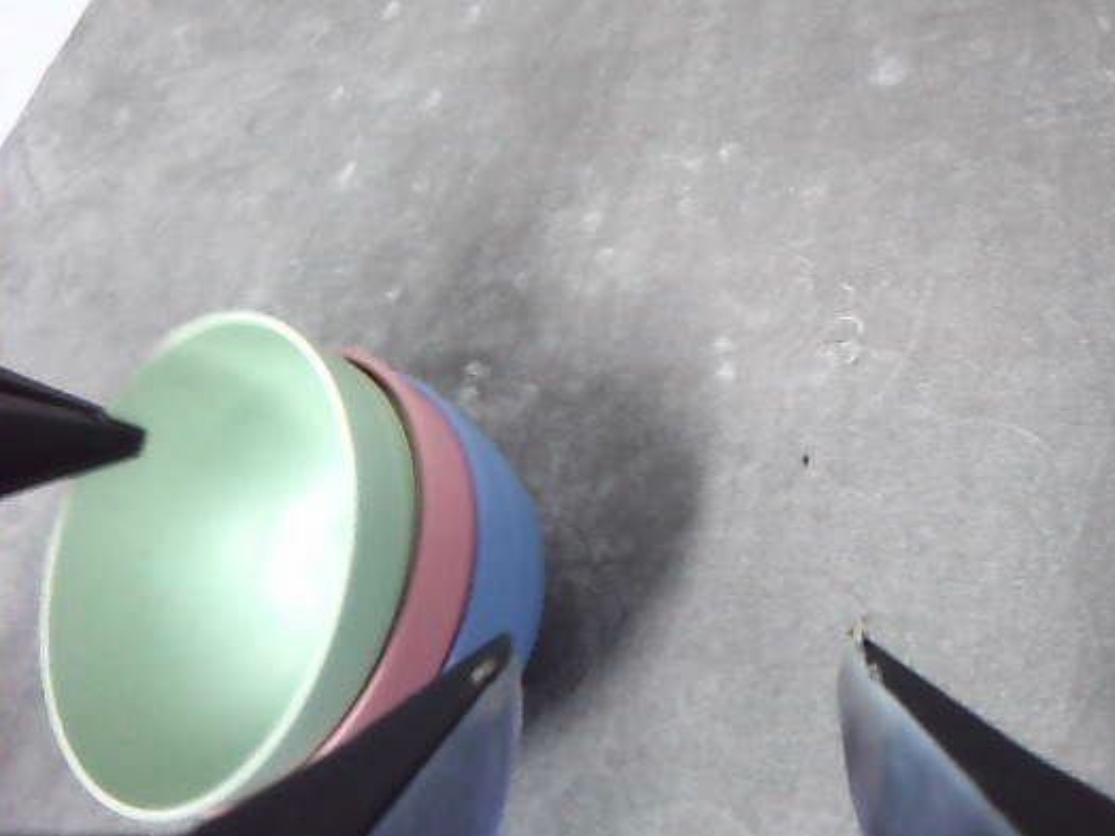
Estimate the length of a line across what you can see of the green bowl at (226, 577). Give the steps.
Real size ≈ 12.8 cm
Edge pixels: (115, 810), (326, 354)
Size in the image = sqrt((326 - 115)^2 + (810 - 354)^2) = 502 px
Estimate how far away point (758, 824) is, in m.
0.295
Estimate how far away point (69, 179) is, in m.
0.695
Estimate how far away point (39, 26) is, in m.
0.799
